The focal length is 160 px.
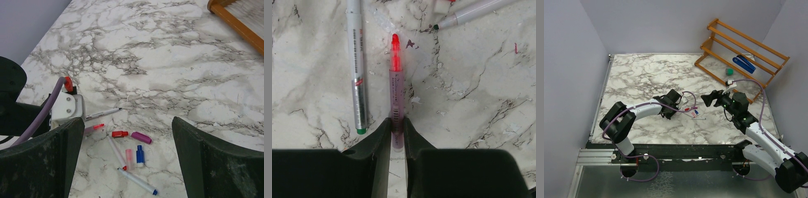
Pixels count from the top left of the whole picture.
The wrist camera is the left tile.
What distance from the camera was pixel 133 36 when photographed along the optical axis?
18.73 inches

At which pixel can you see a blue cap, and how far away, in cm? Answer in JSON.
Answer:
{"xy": [140, 156], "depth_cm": 30.5}

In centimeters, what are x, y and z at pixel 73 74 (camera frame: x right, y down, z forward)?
(-18.5, -8.1, 50.1)

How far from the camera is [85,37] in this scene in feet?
1.863

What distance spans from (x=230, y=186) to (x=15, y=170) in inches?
3.37

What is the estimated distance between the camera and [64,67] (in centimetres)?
53.4

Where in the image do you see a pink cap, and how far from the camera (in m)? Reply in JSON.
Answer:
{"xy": [128, 156], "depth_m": 0.314}

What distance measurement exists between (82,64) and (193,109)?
36.0cm

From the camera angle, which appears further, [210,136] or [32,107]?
[32,107]

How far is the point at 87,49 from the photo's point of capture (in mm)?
529

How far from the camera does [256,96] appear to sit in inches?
11.25

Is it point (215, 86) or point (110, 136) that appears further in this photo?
point (110, 136)

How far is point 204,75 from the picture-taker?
0.340m

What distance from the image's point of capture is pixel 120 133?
339 mm

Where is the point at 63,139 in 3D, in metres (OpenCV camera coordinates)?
(-0.046, 0.026, 0.107)

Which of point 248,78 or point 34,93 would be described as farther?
point 34,93

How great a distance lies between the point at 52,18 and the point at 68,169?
2.745 ft

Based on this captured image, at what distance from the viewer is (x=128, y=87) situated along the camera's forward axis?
1.310ft

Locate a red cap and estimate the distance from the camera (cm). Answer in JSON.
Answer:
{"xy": [120, 134], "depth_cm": 33.8}

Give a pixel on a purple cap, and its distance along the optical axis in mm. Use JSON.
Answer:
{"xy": [141, 138], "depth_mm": 322}

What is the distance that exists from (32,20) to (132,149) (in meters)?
0.713
